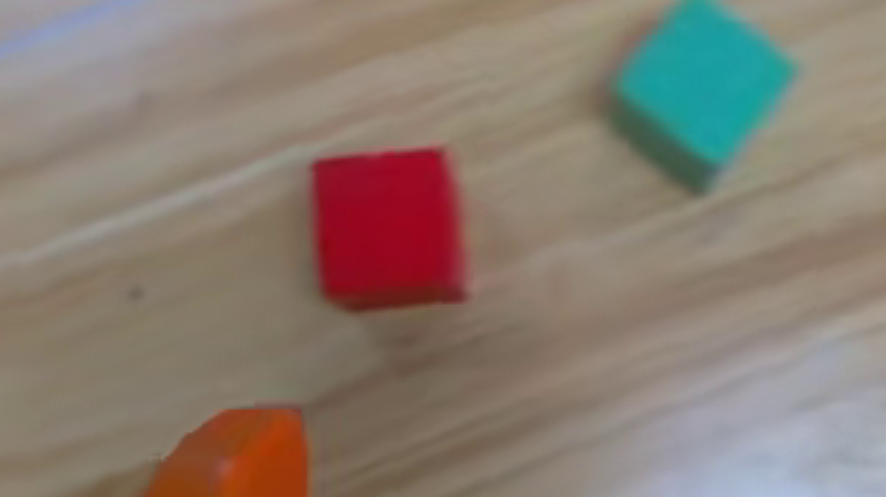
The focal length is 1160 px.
If x runs from the photo's left edge rightward, is the green cube located at (709, 77)'s x minus the red cube located at (390, 252)'s x positive? Answer: Yes.
Suppose someone exchanges the positions of the green cube located at (709, 77) and the red cube located at (390, 252); where would the green cube located at (709, 77) sit relative to the red cube located at (390, 252) in the photo, left or right? Answer: Left.
